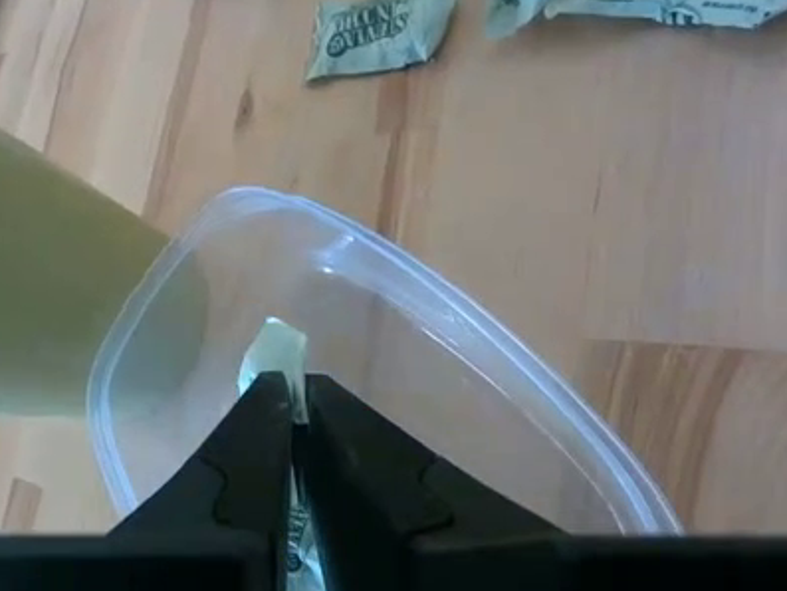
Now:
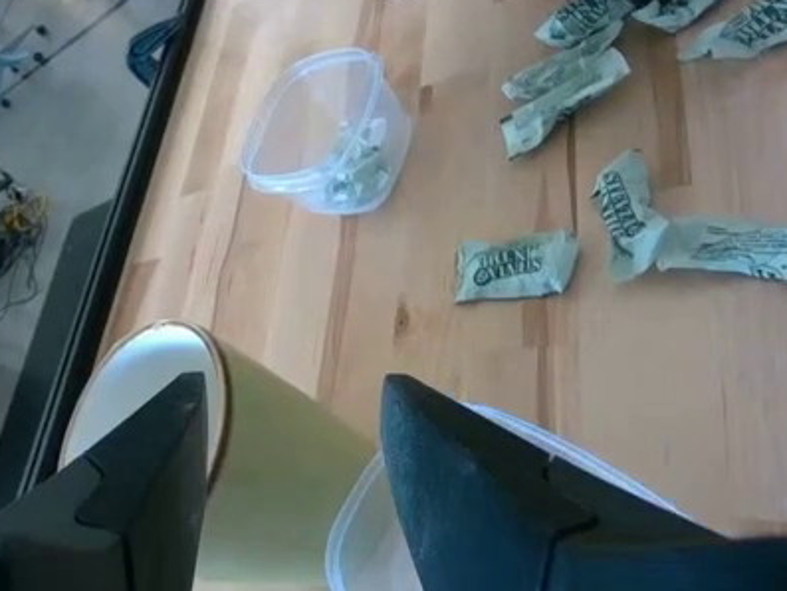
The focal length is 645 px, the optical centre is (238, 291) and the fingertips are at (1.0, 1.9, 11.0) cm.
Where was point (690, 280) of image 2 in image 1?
[586, 36]
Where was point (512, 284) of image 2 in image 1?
[371, 53]
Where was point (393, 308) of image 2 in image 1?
[238, 93]
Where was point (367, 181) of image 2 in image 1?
out of view
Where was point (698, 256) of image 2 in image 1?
out of view
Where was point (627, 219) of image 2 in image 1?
out of view
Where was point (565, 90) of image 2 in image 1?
out of view
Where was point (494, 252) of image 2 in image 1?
[354, 12]
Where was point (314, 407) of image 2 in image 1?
[101, 202]
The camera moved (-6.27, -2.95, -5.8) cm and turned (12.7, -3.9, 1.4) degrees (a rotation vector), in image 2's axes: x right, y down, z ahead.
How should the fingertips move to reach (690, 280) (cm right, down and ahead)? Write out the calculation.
In image 1: (586, 36)
Lens distortion: small
With the camera's turn undone = (586, 36) rotated by (-12.7, 3.9, -1.4) degrees = (616, 175)
Shift in y = 175 − 280 = -105 px
Pixels from centre = 175 − 291 = -116 px
Depth = (focal length × move down − pixels from centre × move ahead) / shift = (645 × (-2.95) − (-116) × (-5.8)) / (-105) = (-1902.75 − 672.8) / (-105) = -2575.55 / (-105) = 24.5 cm
Right of the camera ≈ 17.4 cm
Down from the camera ≈ -0.4 cm
From the fingertips = (right, down, depth) − fingertips = (17.4, -0.4, 24.5) − (1.0, 1.9, 11.0) = (16.4, -2.3, 13.5) cm
Between the fingers? no
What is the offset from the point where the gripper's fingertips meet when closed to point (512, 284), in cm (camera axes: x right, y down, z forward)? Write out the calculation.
In image 1: (371, 53)
Lens distortion: small
With the camera's turn undone = (371, 53) rotated by (-12.7, 3.9, -1.4) degrees = (405, 200)
Shift in x = 405 − 512 = -107 px
Pixels from centre = 405 − 238 = 167 px
Depth = (focal length × move right − pixels from centre × move ahead) / shift = (645 × (-6.27) − 167 × (-5.8)) / (-107) = (-4044.15 − (-968.6)) / (-107) = -3075.55 / (-107) = 28.7 cm
Right of the camera = (x − centre x) × depth / focal length = (512 − 238) × 28.7 / 645 = 12.2 cm
Down from the camera = (y − centre y) × depth / focal length = (284 − 291) × 28.7 / 645 = -0.3 cm
From the fingertips = (right, down, depth) − fingertips = (12.2, -0.3, 28.7) − (1.0, 1.9, 11.0) = (11.2, -2.2, 17.7) cm
Between the fingers? no
